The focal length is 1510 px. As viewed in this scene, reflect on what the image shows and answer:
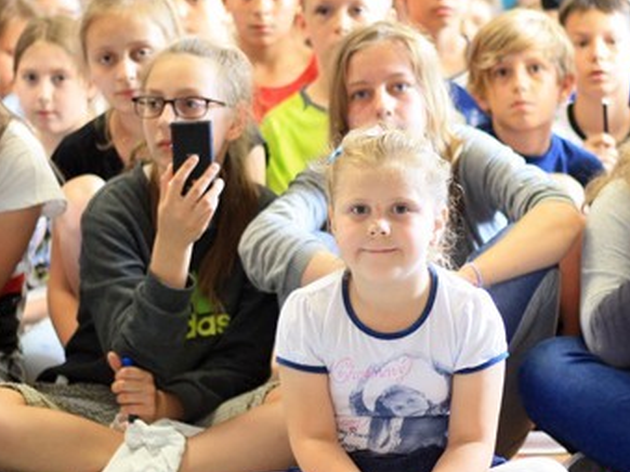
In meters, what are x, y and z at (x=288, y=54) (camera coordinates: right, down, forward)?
(-0.06, -0.45, 3.73)

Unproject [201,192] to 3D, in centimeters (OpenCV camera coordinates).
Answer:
(-17, -7, 229)

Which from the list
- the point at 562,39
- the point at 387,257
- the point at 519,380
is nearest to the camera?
the point at 387,257

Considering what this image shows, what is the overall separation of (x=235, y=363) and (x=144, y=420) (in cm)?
19

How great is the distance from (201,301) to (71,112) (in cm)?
111

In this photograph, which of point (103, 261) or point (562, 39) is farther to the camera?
point (562, 39)

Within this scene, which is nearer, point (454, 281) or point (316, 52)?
point (454, 281)

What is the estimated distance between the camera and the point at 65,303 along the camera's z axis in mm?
2826

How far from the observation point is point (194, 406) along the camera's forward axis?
243 centimetres

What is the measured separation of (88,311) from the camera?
8.37 feet

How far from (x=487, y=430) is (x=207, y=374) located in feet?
1.95

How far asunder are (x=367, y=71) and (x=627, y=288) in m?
0.60

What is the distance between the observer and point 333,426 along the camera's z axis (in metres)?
2.07

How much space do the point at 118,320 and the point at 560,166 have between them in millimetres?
1010

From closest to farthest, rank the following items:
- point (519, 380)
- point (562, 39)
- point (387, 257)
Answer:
point (387, 257) → point (519, 380) → point (562, 39)

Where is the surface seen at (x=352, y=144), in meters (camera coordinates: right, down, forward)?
(0.05, -0.12, 2.05)

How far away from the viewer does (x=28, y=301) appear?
3.23 m

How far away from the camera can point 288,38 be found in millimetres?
3788

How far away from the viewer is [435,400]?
206 centimetres

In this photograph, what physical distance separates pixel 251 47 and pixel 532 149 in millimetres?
943

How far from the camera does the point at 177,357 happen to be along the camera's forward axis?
2401 millimetres

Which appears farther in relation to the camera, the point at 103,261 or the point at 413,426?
the point at 103,261

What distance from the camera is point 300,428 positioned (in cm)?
206
